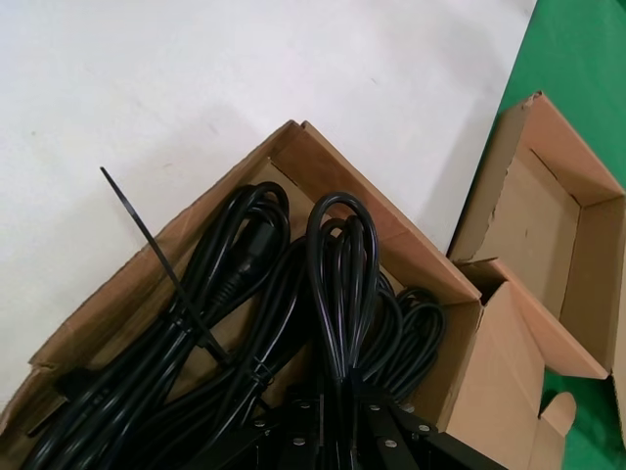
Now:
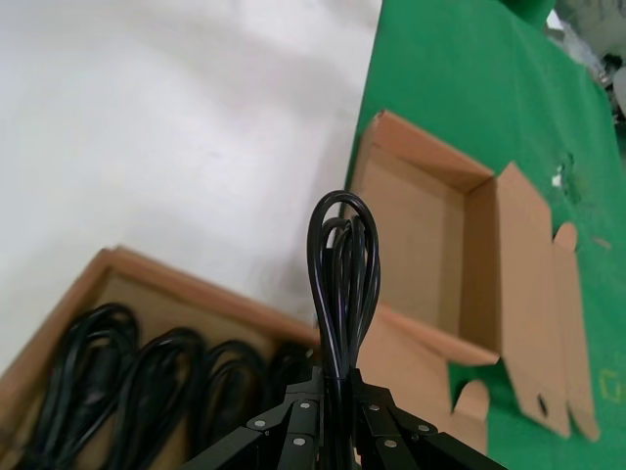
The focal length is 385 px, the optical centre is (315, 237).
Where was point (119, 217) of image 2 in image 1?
[284, 108]
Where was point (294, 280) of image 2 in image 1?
[424, 231]
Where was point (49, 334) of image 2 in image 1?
[227, 187]
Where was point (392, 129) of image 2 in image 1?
[540, 117]
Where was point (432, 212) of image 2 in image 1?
[550, 215]
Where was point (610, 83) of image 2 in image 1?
out of view
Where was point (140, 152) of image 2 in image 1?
[312, 53]
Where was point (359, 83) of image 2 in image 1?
[508, 65]
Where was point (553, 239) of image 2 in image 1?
out of view
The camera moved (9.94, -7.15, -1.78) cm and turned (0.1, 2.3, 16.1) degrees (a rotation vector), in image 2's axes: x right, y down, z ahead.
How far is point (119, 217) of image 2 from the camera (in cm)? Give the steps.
Same point in image 1: (284, 108)
Lens distortion: small
Corrected for the turn = (284, 108) rotated by (-0.1, -2.3, -16.1) degrees = (234, 124)
Disparity in x = 234 - 119 = 115 px
Pixels from centre = 234 - 315 = -81 px
Depth = (focal length * move right - pixels from centre * move ahead) / disparity = (385 * 9.94 - (-81) * (-1.78)) / 115 = (3826.9 - 144.18) / 115 = 3682.72 / 115 = 32.0 cm
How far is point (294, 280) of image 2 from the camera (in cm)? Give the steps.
Same point in image 1: (424, 231)
Lens distortion: small
Corrected for the turn = (424, 231) rotated by (-0.1, -2.3, -16.1) degrees = (402, 204)
Disparity in x = 402 - 294 = 108 px
Pixels from centre = 402 - 315 = 87 px
Depth = (focal length * move right - pixels from centre * move ahead) / disparity = (385 * 9.94 - 87 * (-1.78)) / 108 = (3826.9 - (-154.86)) / 108 = 3981.76 / 108 = 36.9 cm
